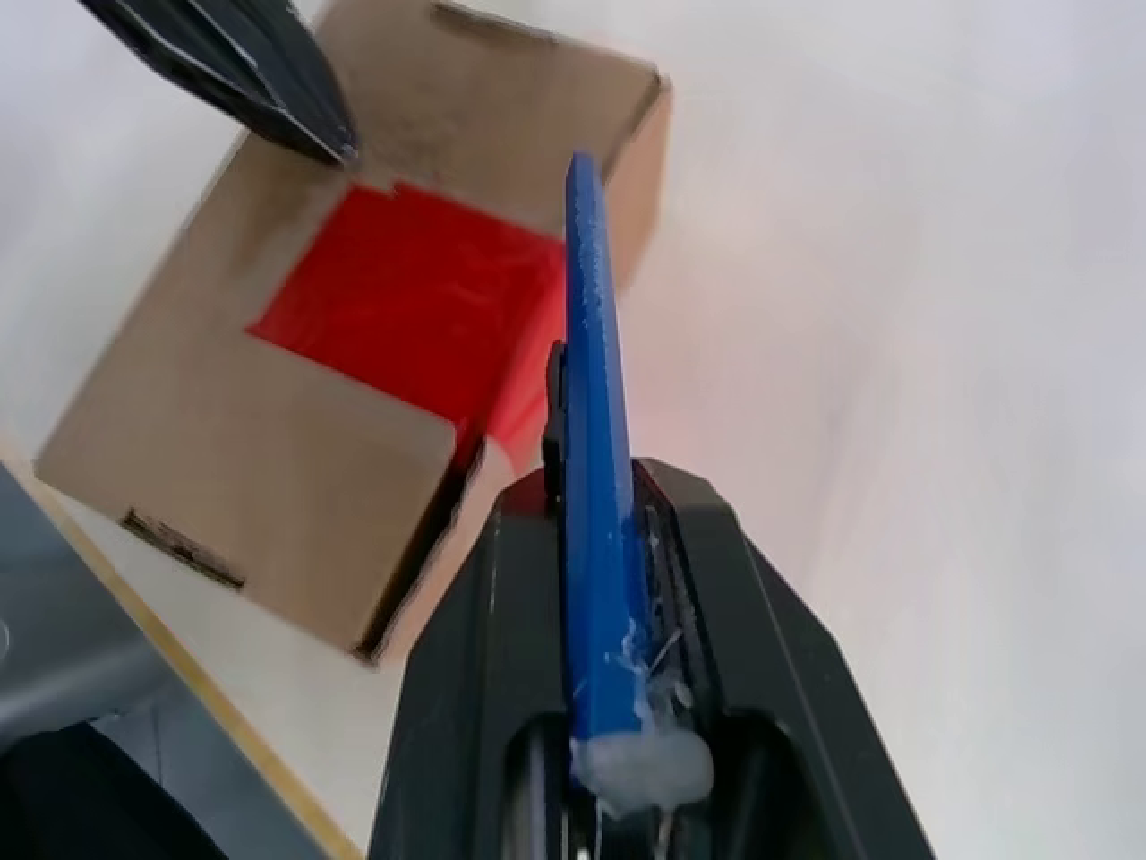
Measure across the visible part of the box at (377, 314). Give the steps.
True size ≈ 13.8 cm
Endpoints: (210, 577), (555, 36)
Size in the image = √((555 − 210)² + (577 − 36)²) = 642 px
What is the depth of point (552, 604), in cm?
6.5
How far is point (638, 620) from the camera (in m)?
0.063
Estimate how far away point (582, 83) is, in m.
0.159
